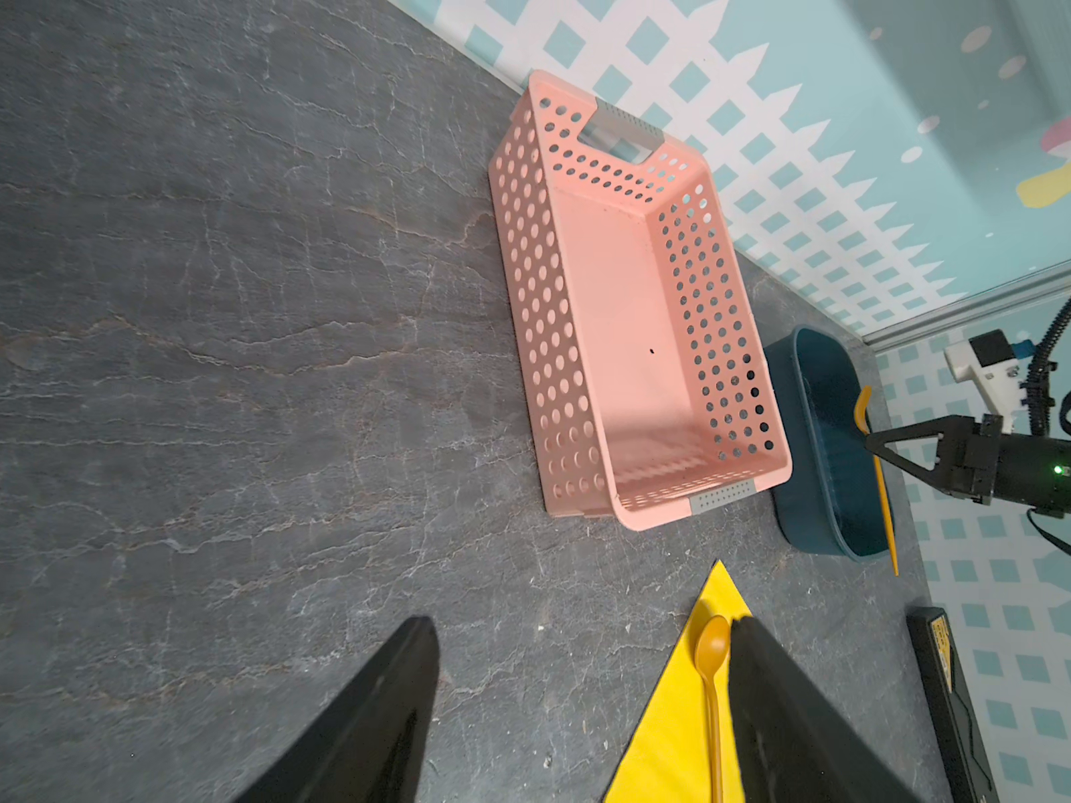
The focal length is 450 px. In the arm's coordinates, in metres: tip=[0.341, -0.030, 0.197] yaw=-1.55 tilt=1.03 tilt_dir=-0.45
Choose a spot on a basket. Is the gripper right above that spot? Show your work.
Basket: at (658, 433)
Going straight down, the gripper lands at: (355, 616)
Error right in the image ≈ 0.233 m
Error up in the image ≈ 0.135 m
Image right, in the arm's axes = (cos(yaw), sin(yaw)) = (cos(-1.55), sin(-1.55)) = (0.021, -1.000)
Image up, in the arm's axes = (-sin(yaw), cos(yaw)) = (1.000, 0.021)
Move = error right × image right + error up × image up = 0.233 × (0.021, -1.000) + 0.135 × (1.000, 0.021) = (0.140, -0.230) m
Goal = tip + move = (0.341, -0.030) + (0.140, -0.230) = (0.481, -0.260) m
Length of the move = √(0.140² + (-0.230)²) = 0.269 m
Lined up (within 0.02 m)? 0.269 ≥ 0.02, so no
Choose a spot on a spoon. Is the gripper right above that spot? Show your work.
Spoon: at (712, 645)
Going straight down, the gripper lands at: (355, 616)
Error right in the image ≈ 0.267 m
Error up in the image ≈ -0.028 m
Image right, in the arm's axes = (cos(yaw), sin(yaw)) = (cos(-1.55), sin(-1.55)) = (0.021, -1.000)
Image up, in the arm's axes = (-sin(yaw), cos(yaw)) = (1.000, 0.021)
Move = error right × image right + error up × image up = 0.267 × (0.021, -1.000) + (-0.028) × (1.000, 0.021) = (-0.022, -0.268) m
Goal = tip + move = (0.341, -0.030) + (-0.022, -0.268) = (0.319, -0.298) m
Length of the move = √((-0.022)² + (-0.268)²) = 0.269 m
Lined up (within 0.02 m)? 0.269 ≥ 0.02, so no
